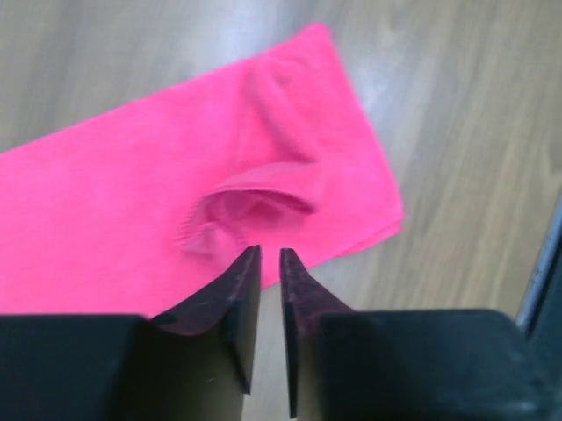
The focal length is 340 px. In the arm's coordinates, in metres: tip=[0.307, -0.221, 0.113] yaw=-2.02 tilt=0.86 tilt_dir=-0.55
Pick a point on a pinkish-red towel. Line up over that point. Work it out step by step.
Pinkish-red towel: at (127, 206)
Spot straight below the gripper: (261, 235)
Error right in the image ≈ -0.091 m
Error up in the image ≈ 0.020 m
Image right, in the arm's axes = (cos(yaw), sin(yaw)) = (cos(-2.02), sin(-2.02)) = (-0.434, -0.901)
Image up, in the arm's axes = (-sin(yaw), cos(yaw)) = (0.901, -0.434)
Move = error right * image right + error up * image up = -0.091 * (-0.434, -0.901) + 0.020 * (0.901, -0.434) = (0.058, 0.073) m
New position = tip + move = (0.307, -0.221) + (0.058, 0.073) = (0.365, -0.148) m
Length of the move = sqrt(0.058^2 + 0.073^2) = 0.093 m
Lined up before moving (within 0.02 m)? 0.093 >= 0.02, so no
